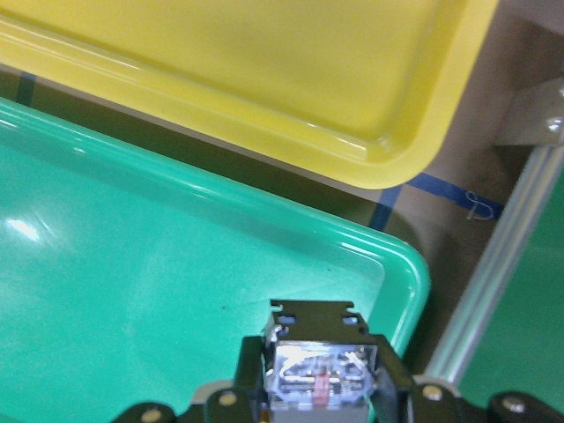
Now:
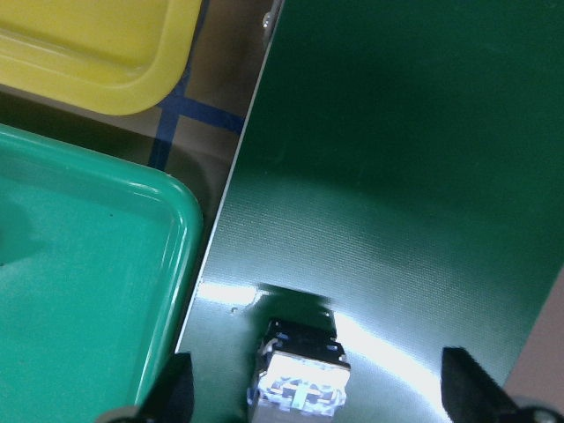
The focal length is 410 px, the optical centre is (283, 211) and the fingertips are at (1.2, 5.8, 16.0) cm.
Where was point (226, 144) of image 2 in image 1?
[444, 211]
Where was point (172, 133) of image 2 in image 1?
[394, 199]
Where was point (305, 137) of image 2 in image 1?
out of view
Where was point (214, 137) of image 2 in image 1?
[433, 204]
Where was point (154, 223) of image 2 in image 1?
[368, 280]
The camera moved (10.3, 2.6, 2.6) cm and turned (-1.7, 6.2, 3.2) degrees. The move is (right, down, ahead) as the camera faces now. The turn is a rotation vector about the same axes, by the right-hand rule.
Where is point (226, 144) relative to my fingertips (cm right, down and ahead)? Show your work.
Same point in image 1: (444, 211)
Lens distortion: small
With the camera's turn undone = (444, 211) rotated by (1.7, -6.2, -3.2) degrees = (394, 192)
Parallax in x = 394 - 226 = 168 px
Pixels from centre = 394 - 283 = 111 px
Depth = (focal length * move right - pixels from centre * move ahead) / parallax = (410 * 10.3 - 111 * 2.6) / 168 = (4223 - 288.6) / 168 = 3934.4 / 168 = 23.4 cm
Right of the camera = (x - centre x) * depth / focal length = (226 - 283) * 23.4 / 410 = -3.3 cm
Down from the camera = (y - centre y) * depth / focal length = (144 - 211) * 23.4 / 410 = -3.8 cm
From the fingertips = (right, down, depth) - fingertips = (-3.3, -3.8, 23.4) - (1.2, 5.8, 16.0) = (-4.5, -9.6, 7.4) cm
Would the fingertips close on that exact spot? no
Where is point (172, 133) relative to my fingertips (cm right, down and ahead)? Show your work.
Same point in image 1: (394, 199)
Lens distortion: small
With the camera's turn undone = (394, 199) rotated by (1.7, -6.2, -3.2) degrees = (347, 182)
Parallax in x = 347 - 172 = 175 px
Pixels from centre = 347 - 283 = 64 px
Depth = (focal length * move right - pixels from centre * move ahead) / parallax = (410 * 10.3 - 64 * 2.6) / 175 = (4223 - 166.4) / 175 = 4056.6 / 175 = 23.2 cm
Right of the camera = (x - centre x) * depth / focal length = (172 - 283) * 23.2 / 410 = -6.3 cm
Down from the camera = (y - centre y) * depth / focal length = (133 - 211) * 23.2 / 410 = -4.4 cm
From the fingertips = (right, down, depth) - fingertips = (-6.3, -4.4, 23.2) - (1.2, 5.8, 16.0) = (-7.5, -10.2, 7.2) cm
Would the fingertips close on that exact spot? no
